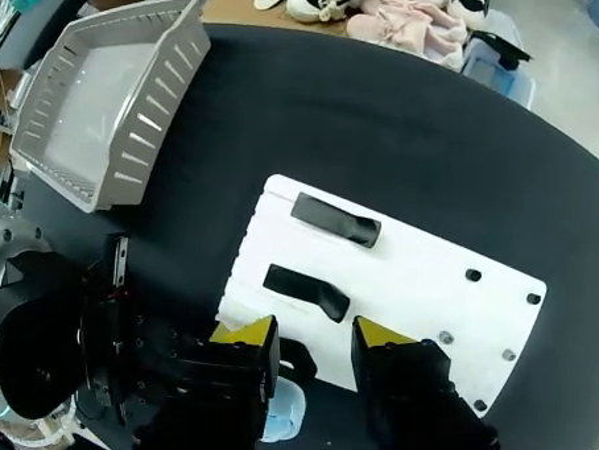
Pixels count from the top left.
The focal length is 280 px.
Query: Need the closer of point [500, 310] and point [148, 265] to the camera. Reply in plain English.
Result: Point [500, 310], I think.
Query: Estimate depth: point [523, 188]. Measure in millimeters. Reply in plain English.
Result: Its depth is about 210 mm.
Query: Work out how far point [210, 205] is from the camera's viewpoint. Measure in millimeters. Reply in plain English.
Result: 263 mm from the camera.
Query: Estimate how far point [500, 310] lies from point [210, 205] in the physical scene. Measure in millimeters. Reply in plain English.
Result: Looks like 298 mm.
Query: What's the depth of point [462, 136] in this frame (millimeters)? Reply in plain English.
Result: The camera is 225 mm from point [462, 136].
